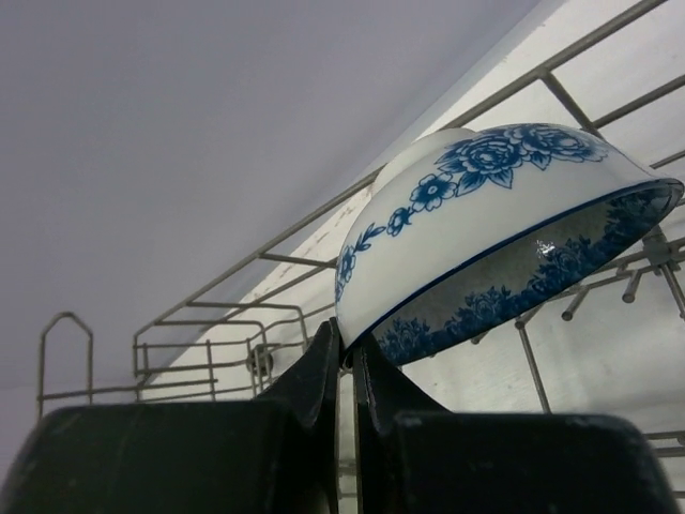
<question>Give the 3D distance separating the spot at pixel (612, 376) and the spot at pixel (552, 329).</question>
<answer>4.4 cm.</answer>
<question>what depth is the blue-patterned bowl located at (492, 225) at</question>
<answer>9.4 cm.</answer>
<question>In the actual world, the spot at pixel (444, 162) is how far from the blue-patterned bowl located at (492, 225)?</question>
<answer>2.8 cm.</answer>
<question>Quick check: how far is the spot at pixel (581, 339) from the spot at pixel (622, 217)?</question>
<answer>14.6 cm.</answer>
